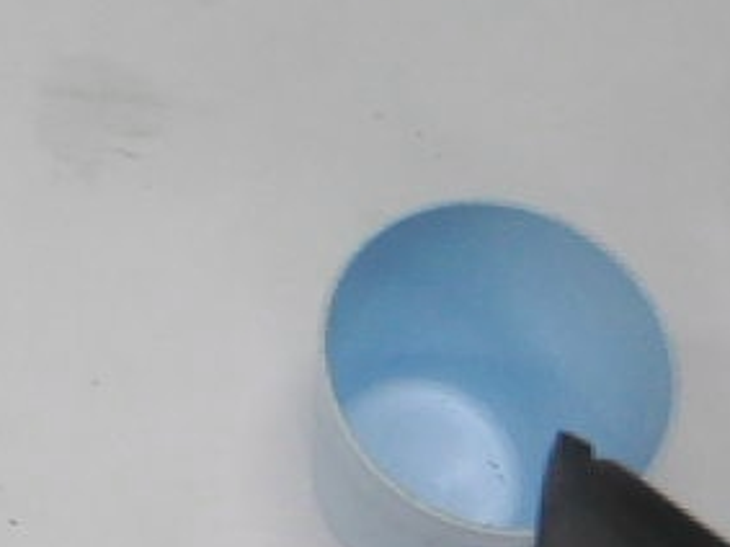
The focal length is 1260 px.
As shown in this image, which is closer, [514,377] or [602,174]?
[514,377]

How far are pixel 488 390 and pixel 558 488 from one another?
0.726 feet

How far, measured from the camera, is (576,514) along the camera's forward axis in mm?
114

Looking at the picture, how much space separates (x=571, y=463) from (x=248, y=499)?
0.709ft

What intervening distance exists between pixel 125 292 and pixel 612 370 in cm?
13.4

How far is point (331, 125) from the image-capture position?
0.386m

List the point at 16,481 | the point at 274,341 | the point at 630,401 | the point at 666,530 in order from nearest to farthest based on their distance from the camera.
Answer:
the point at 666,530 < the point at 630,401 < the point at 16,481 < the point at 274,341

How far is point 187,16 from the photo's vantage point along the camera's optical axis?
39.7cm

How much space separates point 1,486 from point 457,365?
123 millimetres

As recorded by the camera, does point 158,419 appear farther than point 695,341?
No

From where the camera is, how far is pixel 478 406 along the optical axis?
0.345 meters

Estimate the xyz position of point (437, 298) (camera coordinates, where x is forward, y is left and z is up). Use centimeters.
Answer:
(31.6, -1.8, -0.6)

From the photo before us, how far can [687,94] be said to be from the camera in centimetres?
41.3

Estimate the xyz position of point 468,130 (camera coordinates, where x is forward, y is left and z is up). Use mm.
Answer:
(394, -31, 44)

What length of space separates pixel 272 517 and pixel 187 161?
110 millimetres

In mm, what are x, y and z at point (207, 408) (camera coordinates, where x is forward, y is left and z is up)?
(336, 42, -36)

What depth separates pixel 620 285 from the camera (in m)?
0.291

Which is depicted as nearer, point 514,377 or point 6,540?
point 6,540

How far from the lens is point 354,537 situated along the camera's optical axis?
309 millimetres

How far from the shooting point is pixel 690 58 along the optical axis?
421 mm

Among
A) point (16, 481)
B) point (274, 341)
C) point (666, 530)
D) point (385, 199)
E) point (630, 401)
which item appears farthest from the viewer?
point (385, 199)

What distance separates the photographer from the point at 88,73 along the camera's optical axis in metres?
0.381

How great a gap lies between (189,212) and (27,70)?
7.0cm
